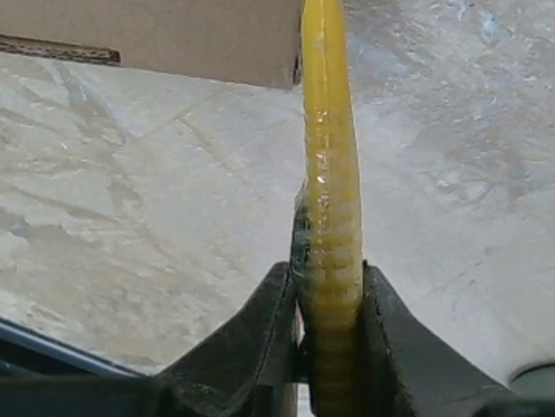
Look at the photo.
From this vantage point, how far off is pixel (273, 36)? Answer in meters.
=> 0.133
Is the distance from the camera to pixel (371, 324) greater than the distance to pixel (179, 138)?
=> No.
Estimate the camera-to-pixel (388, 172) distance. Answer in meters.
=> 0.209
